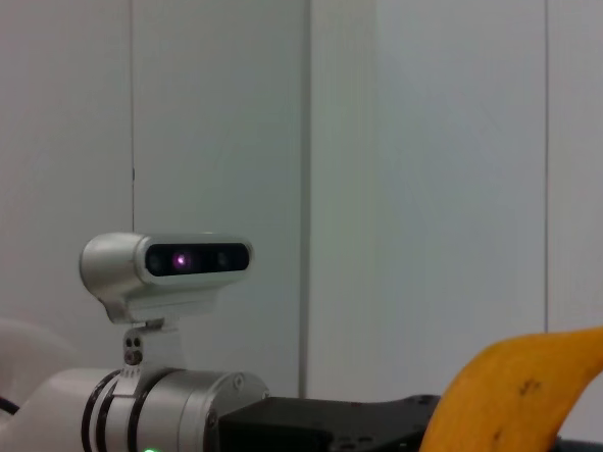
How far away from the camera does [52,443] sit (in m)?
0.36

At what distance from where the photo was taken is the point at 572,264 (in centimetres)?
50.8

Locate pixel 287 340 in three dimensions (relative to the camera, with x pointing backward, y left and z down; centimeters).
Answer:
(-126.8, 2.9, 23.4)

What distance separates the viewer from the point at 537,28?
53.7 centimetres

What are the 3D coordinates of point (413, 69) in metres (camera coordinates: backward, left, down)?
(-0.753, -0.137, -0.191)

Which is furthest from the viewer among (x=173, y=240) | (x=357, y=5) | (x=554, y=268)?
(x=357, y=5)

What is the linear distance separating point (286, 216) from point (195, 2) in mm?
445

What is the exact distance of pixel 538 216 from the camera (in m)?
0.55

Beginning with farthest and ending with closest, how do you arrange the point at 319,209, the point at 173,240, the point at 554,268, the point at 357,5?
the point at 319,209 → the point at 357,5 → the point at 554,268 → the point at 173,240

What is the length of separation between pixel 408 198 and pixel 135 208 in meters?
0.63

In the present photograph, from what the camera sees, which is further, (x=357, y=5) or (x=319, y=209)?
(x=319, y=209)

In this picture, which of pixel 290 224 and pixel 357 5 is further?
pixel 290 224

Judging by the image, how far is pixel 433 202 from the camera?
720 millimetres

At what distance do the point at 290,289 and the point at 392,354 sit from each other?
446mm

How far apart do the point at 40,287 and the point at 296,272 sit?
0.49m

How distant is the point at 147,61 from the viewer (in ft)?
3.90

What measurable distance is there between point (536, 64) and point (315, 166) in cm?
63.0

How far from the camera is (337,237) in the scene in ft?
3.42

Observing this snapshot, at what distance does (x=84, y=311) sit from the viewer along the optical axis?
4.016 feet

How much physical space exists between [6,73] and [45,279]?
15.38 inches

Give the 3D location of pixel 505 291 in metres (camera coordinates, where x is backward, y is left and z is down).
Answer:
(-0.593, -0.197, 0.063)

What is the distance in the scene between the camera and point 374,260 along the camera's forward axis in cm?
88.6

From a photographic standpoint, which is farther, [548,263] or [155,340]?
[548,263]
